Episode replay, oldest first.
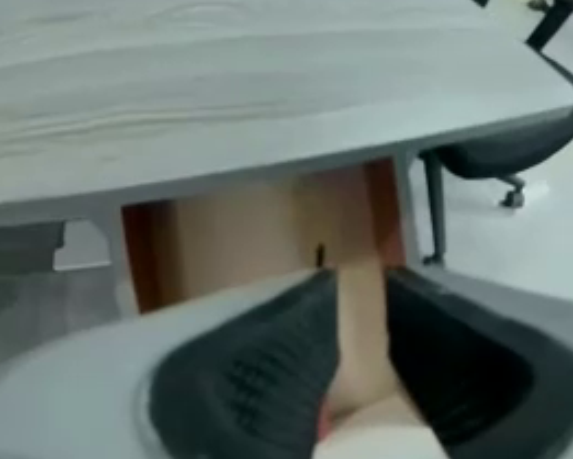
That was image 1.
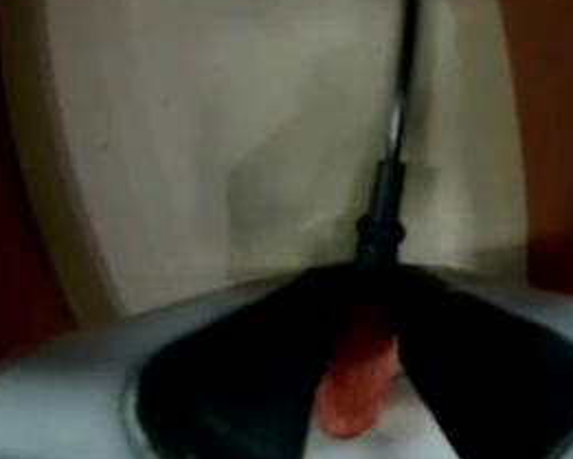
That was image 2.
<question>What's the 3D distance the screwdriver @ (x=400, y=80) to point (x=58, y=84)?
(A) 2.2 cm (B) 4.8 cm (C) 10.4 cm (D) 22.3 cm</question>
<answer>C</answer>
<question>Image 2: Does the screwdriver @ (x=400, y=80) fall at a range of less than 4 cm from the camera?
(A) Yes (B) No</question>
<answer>B</answer>
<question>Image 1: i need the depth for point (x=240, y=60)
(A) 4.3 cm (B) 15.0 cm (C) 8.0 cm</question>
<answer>B</answer>
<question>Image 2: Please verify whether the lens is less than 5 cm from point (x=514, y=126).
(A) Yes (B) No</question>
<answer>B</answer>
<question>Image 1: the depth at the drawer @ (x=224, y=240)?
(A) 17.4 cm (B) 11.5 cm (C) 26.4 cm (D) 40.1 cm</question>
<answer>C</answer>
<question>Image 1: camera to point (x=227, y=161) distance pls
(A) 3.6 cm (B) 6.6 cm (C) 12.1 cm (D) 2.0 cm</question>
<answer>C</answer>
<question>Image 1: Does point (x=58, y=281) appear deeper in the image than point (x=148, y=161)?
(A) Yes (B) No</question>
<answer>A</answer>
